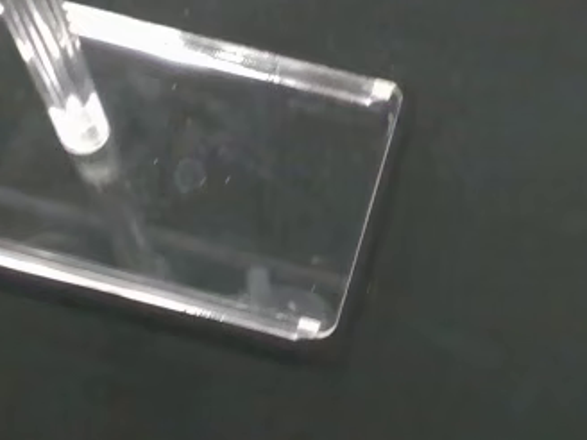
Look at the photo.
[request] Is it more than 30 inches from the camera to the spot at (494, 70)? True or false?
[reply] False.
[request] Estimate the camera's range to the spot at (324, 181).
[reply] 14.7 inches.
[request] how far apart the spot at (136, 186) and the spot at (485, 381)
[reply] 5.2 inches.
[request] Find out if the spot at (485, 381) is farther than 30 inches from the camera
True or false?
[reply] False.
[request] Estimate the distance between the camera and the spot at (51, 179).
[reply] 14.8 inches.
